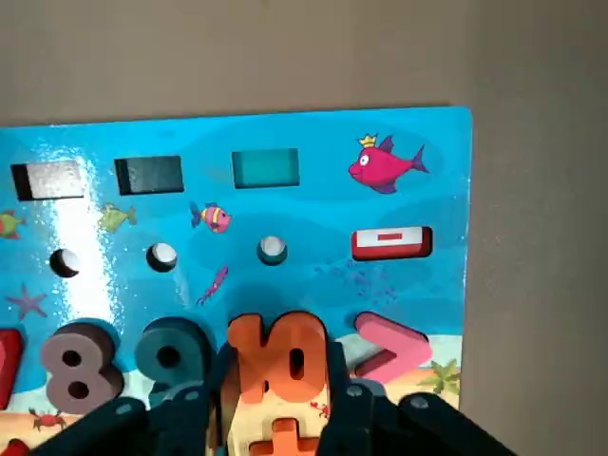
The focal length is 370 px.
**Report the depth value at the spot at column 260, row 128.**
Looks like 14.1 cm.

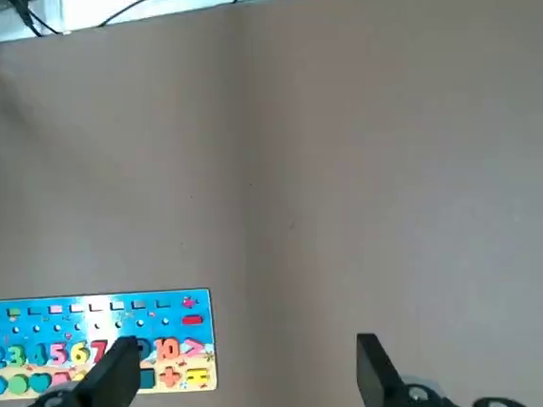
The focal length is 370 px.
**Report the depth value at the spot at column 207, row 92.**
Looks like 62.8 cm.

